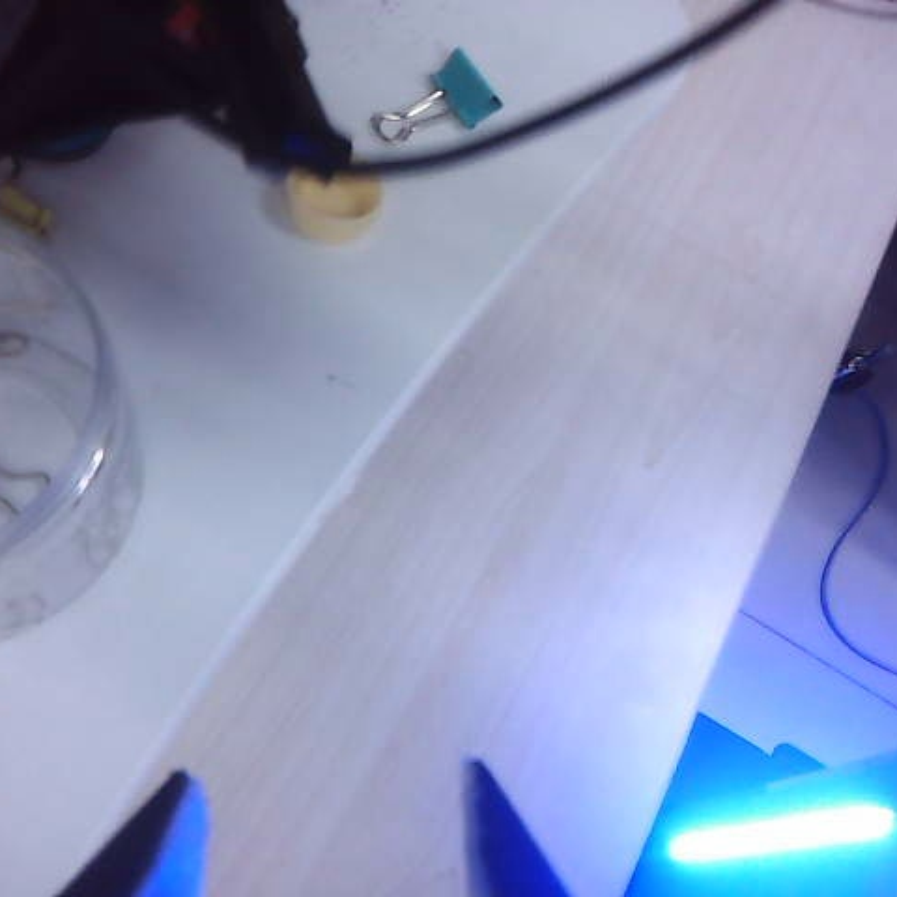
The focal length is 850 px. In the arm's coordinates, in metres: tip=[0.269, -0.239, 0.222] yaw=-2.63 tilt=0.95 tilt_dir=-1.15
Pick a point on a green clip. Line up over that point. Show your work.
Green clip: pixel (455, 96)
Going straight down, the gripper lands at: (305, 827)
Gap right in the picture ≈ 0.036 m
Gap up in the picture ≈ 0.254 m
Picture right, in the arm's axes = (cos(yaw), sin(yaw)) = (cos(-2.63), sin(-2.63)) = (-0.872, -0.490)
Picture up, in the arm's axes = (-sin(yaw), cos(yaw)) = (0.490, -0.872)
Move = gap right · picture right + gap up · picture up = 0.036 · (-0.872, -0.490) + 0.254 · (0.490, -0.872) = (0.093, -0.239) m
New position = tip + move = (0.269, -0.239) + (0.093, -0.239) = (0.362, -0.478) m
Distance to move = √(0.093² + (-0.239)²) = 0.256 m
Lined up already (within 0.02 m)? 0.256 ≥ 0.02, so no
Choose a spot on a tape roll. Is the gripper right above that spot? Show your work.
Tape roll: pixel (329, 204)
Going straight down, the gripper lands at: (305, 827)
Gap right in the picture ≈ -0.007 m, ignoring height (the point only appears right of the landing spot because of the viewpoint)
Gap up in the picture ≈ 0.199 m
Picture right, in the arm's axes = (cos(yaw), sin(yaw)) = (cos(-2.63), sin(-2.63)) = (-0.872, -0.490)
Picture up, in the arm's axes = (-sin(yaw), cos(yaw)) = (0.490, -0.872)
Move = gap right · picture right + gap up · picture up = -0.007 · (-0.872, -0.490) + 0.199 · (0.490, -0.872) = (0.104, -0.170) m
New position = tip + move = (0.269, -0.239) + (0.104, -0.170) = (0.373, -0.409) m
Distance to move = √(0.104² + (-0.170)²) = 0.199 m
Lined up (within 0.02 m)? 0.199 ≥ 0.02, so no
